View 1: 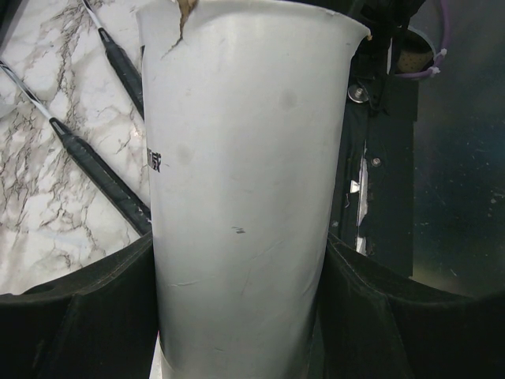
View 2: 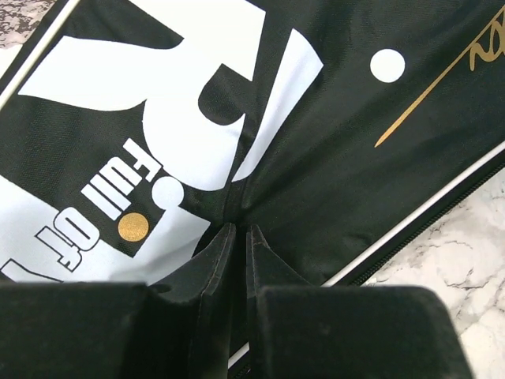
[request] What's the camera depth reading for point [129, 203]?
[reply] 0.138 m
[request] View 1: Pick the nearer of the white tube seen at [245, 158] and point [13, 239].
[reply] the white tube seen at [245, 158]
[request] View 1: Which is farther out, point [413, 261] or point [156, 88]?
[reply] point [413, 261]
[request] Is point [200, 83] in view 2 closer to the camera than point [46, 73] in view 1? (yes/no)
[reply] yes
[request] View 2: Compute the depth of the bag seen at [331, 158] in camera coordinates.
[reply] 0.151 m
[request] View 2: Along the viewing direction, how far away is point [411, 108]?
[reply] 0.154 m
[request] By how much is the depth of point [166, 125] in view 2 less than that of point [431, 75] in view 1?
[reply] 0.281 m
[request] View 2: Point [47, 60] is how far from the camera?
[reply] 0.132 m
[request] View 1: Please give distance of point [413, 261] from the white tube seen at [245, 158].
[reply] 0.323 m
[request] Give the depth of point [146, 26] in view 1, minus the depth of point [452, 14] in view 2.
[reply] -0.075 m
